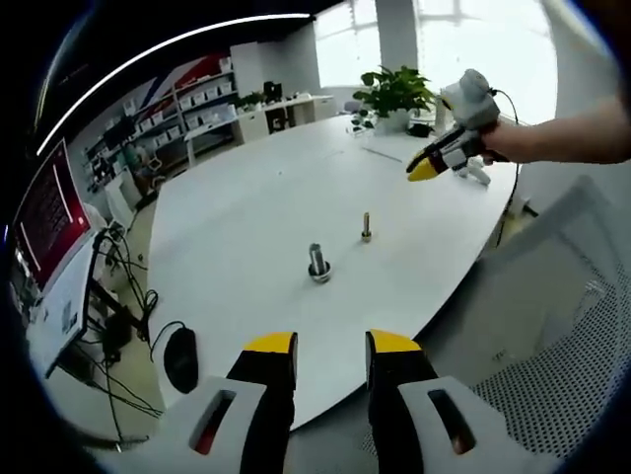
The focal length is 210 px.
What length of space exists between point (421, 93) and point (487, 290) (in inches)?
38.25

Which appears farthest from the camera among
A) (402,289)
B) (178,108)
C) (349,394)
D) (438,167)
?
(178,108)

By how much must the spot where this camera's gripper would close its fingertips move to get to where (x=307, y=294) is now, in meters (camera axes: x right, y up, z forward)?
(-0.030, -0.036, 0.197)

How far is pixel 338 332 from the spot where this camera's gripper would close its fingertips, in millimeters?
167

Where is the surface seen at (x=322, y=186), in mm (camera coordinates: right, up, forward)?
(-14, 146, 558)

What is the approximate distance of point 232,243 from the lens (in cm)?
42.9

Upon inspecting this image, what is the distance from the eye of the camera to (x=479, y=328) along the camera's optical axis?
233 millimetres

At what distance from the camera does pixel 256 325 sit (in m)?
0.288

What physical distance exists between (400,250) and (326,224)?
6.36 inches

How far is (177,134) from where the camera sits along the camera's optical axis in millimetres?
3802

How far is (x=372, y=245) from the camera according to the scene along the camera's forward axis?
0.382 meters

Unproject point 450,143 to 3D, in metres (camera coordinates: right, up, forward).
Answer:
(0.175, 0.137, 0.238)

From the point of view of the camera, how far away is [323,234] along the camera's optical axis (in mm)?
416

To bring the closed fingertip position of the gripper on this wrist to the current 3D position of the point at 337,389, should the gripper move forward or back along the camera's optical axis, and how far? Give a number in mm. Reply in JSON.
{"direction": "forward", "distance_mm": 88}

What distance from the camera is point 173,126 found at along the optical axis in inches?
142.25

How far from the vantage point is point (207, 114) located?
3.978 metres

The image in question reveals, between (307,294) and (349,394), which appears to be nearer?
(349,394)

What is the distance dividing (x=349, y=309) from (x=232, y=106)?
3.605 meters

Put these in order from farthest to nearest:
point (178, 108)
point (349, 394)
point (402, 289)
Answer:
point (178, 108) → point (402, 289) → point (349, 394)

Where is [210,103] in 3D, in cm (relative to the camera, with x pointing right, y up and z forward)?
(-300.0, 347.9, 384.7)

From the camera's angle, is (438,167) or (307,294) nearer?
(438,167)

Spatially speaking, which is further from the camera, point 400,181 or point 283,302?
point 400,181

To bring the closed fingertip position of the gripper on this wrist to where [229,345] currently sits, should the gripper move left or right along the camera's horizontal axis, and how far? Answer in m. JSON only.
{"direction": "left", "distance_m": 0.148}

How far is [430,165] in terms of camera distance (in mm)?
259

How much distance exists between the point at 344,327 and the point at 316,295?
69 millimetres

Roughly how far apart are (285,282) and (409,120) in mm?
1025

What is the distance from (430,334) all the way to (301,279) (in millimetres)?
223
